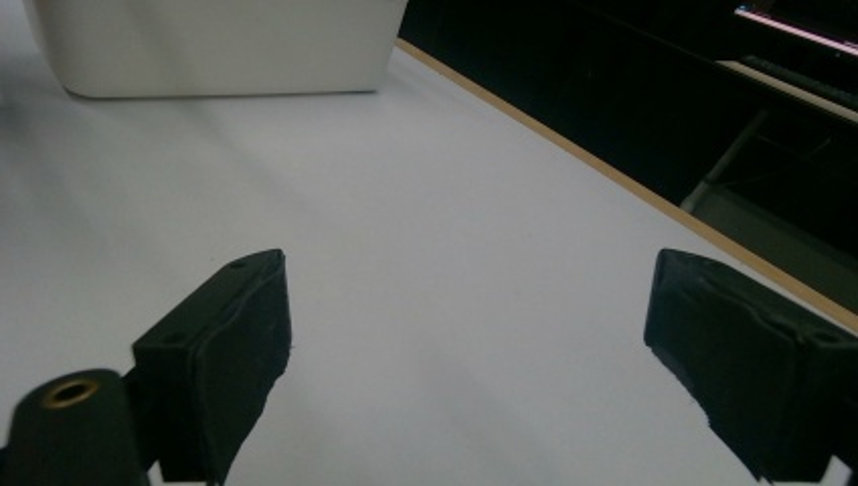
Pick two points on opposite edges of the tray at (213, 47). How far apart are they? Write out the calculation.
Physical size ~ 25.8 cm
Opposite edges: (43, 49), (391, 49)
Size in the image = 391 - 43 = 348 px
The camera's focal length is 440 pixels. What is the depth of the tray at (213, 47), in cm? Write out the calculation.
Distance from the camera = focal length * physical size / size in the image = 440 * 25.8 / 348 = 32.6 cm
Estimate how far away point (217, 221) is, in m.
0.24
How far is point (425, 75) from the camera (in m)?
0.54
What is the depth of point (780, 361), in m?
0.07
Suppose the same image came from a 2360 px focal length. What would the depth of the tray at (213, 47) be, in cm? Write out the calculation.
Distance from the camera = focal length * physical size / size in the image = 2360 * 25.8 / 348 = 175.0 cm
